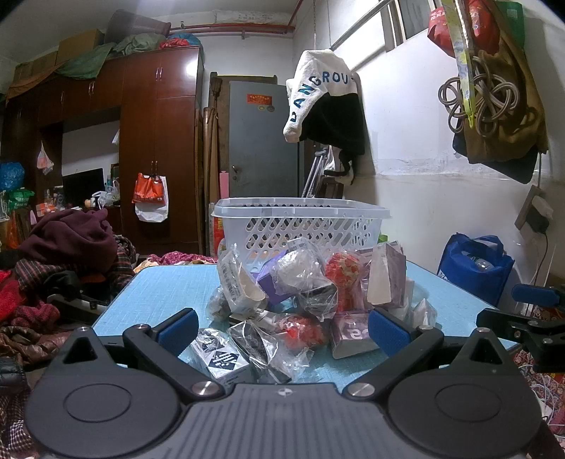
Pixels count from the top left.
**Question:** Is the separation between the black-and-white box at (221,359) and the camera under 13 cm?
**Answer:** no

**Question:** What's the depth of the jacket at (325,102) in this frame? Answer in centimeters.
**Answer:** 125

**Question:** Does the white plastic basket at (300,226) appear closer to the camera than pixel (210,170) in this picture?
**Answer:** yes

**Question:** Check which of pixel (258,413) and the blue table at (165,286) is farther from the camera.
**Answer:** blue table at (165,286)

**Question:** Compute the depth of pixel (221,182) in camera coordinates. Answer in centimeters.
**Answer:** 272

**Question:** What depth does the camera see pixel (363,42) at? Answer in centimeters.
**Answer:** 118

